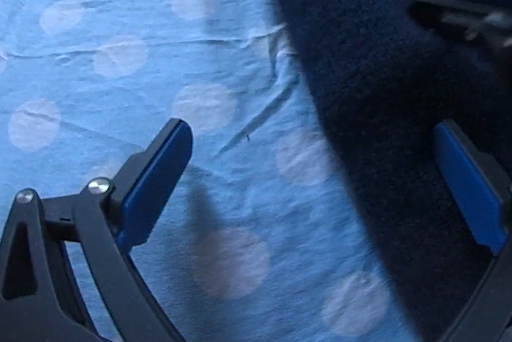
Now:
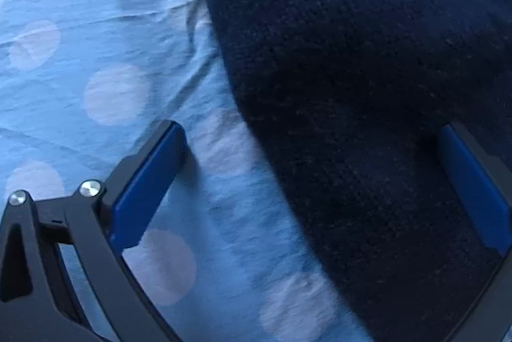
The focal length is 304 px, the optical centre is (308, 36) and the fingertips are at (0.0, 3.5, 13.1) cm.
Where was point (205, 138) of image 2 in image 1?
[287, 151]
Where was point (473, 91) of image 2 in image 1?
out of view
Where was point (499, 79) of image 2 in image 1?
out of view
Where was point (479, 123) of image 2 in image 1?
out of view
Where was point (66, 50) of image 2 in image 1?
[153, 64]
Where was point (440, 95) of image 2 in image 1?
[489, 120]
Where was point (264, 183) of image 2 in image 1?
[337, 193]
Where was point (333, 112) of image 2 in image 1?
[411, 128]
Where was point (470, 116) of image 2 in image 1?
[509, 140]
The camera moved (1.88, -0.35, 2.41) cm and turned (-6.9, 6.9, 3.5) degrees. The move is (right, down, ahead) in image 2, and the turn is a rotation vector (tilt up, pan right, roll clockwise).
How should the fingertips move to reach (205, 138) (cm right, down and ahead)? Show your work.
Match in image 1: (287, 151)
Lens distortion: too large to triangulate
Depth by eye ≈ 11.8 cm
Right of the camera ≈ -4.3 cm
Down from the camera ≈ 4.3 cm
From the fingertips = (right, down, depth) - fingertips = (-4.3, 4.3, 11.8) - (0.0, 3.5, 13.1) = (-4.3, 0.8, -1.3) cm
Is that point where the fingertips would close? maybe
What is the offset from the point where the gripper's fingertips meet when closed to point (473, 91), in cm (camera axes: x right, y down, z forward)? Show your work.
Match in image 1: out of view, so can't triangulate
Depth by eye ≈ 11.7 cm
Right of the camera ≈ 7.2 cm
Down from the camera ≈ 2.4 cm
From the fingertips = (right, down, depth) - fingertips = (7.2, 2.4, 11.7) - (0.0, 3.5, 13.1) = (7.2, -1.1, -1.4) cm
Is that point where the fingertips would close? no
